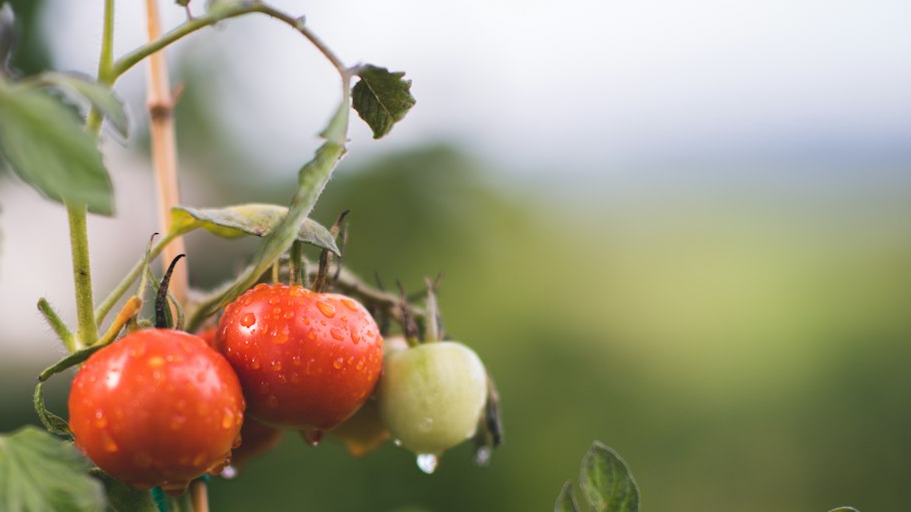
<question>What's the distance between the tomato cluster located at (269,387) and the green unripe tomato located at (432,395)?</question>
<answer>5.2 centimetres</answer>
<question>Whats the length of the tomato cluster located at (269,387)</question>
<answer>10.3 centimetres</answer>
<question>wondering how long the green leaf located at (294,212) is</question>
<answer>6.3 centimetres</answer>
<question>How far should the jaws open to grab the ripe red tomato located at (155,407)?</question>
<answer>4.0 centimetres</answer>
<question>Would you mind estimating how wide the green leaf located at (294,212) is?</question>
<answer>2.9 centimetres</answer>
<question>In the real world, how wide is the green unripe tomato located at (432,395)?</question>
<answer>3.0 centimetres</answer>
